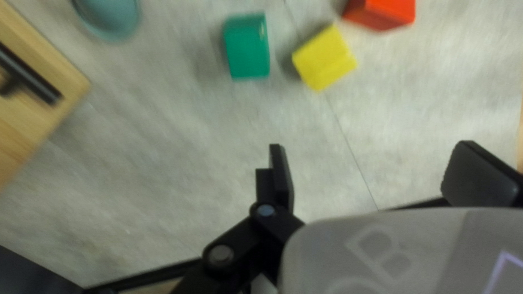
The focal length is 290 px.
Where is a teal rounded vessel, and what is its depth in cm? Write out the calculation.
Location: (111, 19)
Edges: (83, 21), (139, 21)
Size in the image = 139 - 83 = 56 px
Real size ≈ 4.5 cm
Distance = focal length · real size / size in the image = 290 · 4.5 / 56 = 23.3 cm
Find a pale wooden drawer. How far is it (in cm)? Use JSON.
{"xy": [27, 117], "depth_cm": 21.9}
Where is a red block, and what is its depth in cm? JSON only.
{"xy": [381, 13], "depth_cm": 20.1}
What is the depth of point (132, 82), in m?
0.287
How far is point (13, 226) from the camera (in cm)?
47.0
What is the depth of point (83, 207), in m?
0.428
